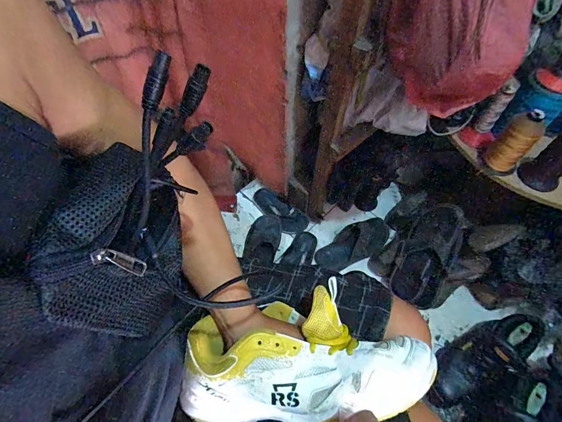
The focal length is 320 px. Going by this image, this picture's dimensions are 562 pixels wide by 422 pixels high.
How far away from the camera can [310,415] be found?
1.021ft

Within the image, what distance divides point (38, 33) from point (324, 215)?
2.853 feet

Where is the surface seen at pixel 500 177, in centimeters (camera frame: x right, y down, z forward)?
(50.1, -7.7, 72.0)

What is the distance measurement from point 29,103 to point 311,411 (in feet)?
1.151

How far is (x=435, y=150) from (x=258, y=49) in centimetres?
50.6

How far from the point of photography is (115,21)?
52.0 cm

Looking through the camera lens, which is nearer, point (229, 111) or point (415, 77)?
point (415, 77)

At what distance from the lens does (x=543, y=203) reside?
0.713 m

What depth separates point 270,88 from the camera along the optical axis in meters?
0.744

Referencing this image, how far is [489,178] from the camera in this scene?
73.5 centimetres

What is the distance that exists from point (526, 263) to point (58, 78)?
0.959 metres

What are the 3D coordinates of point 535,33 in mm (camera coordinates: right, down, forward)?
(646, -452, 802)

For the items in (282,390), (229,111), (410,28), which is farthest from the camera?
(229,111)

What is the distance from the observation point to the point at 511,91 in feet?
2.149

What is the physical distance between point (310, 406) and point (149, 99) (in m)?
0.301

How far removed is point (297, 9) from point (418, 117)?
1.126 ft

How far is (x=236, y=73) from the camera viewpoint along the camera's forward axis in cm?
76.2

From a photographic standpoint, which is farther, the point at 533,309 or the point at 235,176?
the point at 235,176

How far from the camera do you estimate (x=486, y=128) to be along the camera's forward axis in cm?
73.2

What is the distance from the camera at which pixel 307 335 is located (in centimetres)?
34.0

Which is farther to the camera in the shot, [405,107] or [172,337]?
[405,107]

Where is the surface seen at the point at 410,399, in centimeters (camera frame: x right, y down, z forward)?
(12.3, 17.9, 30.0)

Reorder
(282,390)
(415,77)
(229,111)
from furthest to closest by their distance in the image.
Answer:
(229,111) > (415,77) > (282,390)
